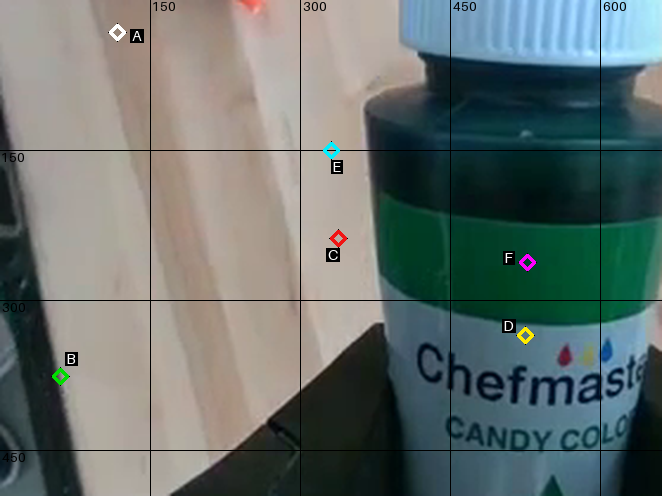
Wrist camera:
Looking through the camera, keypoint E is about 40.2 cm away.
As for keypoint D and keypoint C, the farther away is keypoint C.
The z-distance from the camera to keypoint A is 43.8 cm.
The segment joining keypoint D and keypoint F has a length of 0.7 cm.
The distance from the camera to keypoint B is 43.0 cm.
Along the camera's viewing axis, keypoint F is 6.7 cm out.
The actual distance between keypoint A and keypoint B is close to 18.8 cm.
